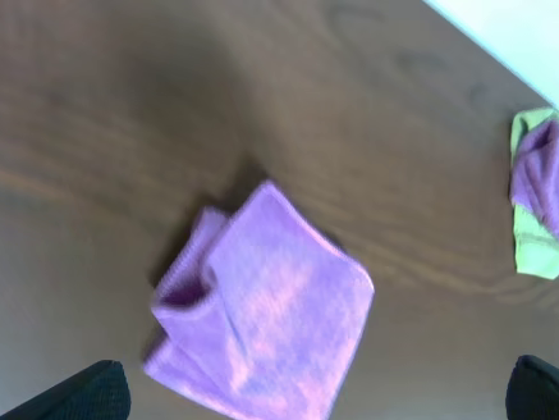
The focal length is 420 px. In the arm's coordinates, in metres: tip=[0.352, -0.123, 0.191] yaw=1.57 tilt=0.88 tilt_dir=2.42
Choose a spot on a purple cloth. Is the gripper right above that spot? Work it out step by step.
Purple cloth: at (262, 300)
Where the gripper would land: (101, 326)
Error right in the picture ≈ 0.094 m
Error up in the picture ≈ 0.017 m
Picture right, in the arm's axes = (cos(yaw), sin(yaw)) = (cos(1.57), sin(1.57)) = (0.001, 1.000)
Picture up, in the arm's axes = (-sin(yaw), cos(yaw)) = (-1.000, 0.001)
Move = error right × picture right + error up × picture up = 0.094 × (0.001, 1.000) + 0.017 × (-1.000, 0.001) = (-0.017, 0.094) m
Goal = tip + move = (0.352, -0.123) + (-0.017, 0.094) = (0.335, -0.029) m
Distance to move = √((-0.017)² + 0.094²) = 0.096 m
Lined up (within 0.02 m)? 0.096 ≥ 0.02, so no
